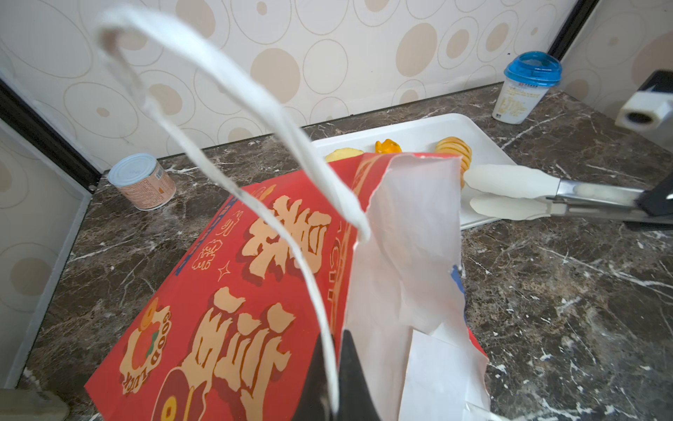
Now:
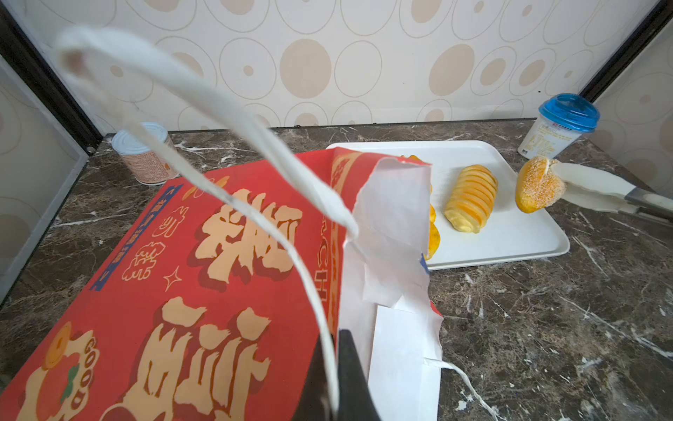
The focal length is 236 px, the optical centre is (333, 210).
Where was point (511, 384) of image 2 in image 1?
[495, 333]
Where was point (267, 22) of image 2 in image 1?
[231, 40]
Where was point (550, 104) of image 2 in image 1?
[514, 66]
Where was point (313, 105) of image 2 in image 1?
[289, 109]
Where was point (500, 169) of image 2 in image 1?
[474, 138]
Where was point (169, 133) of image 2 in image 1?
[159, 160]
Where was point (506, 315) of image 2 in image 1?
[487, 272]
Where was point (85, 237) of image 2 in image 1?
[98, 266]
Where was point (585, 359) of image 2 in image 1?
[564, 300]
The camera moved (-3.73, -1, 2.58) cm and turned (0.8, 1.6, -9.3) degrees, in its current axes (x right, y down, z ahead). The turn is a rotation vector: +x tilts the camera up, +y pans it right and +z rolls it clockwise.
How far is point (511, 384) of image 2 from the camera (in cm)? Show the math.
Match in image 1: (495, 333)
Lens distortion: small, but non-square pixels can throw off triangulation
Depth ≈ 27.0 cm
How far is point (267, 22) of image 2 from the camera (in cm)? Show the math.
Match in image 1: (231, 40)
Lens distortion: small, but non-square pixels can throw off triangulation
Depth ≈ 41.0 cm
